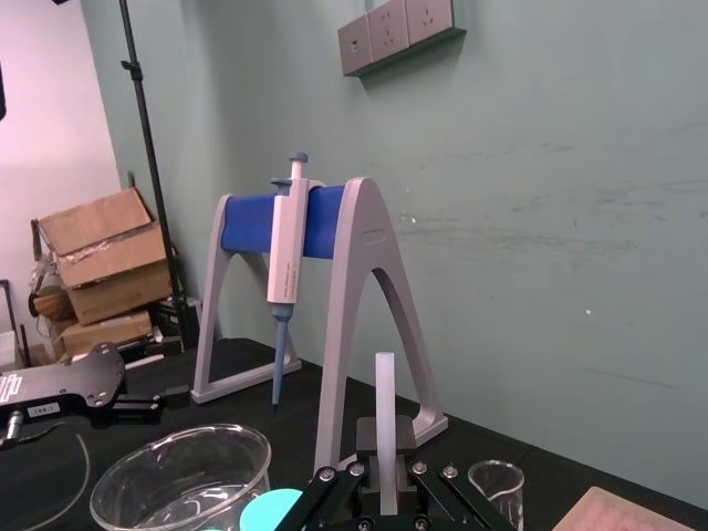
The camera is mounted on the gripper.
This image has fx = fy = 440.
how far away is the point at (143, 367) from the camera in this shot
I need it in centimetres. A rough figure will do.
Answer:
About 75 cm
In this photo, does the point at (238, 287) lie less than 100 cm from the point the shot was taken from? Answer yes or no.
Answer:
No
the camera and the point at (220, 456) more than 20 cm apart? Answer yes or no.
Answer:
Yes
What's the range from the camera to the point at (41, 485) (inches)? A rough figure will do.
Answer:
About 17 in
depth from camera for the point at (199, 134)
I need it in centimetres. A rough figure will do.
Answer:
About 147 cm
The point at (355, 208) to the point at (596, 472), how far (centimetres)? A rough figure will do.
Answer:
About 31 cm
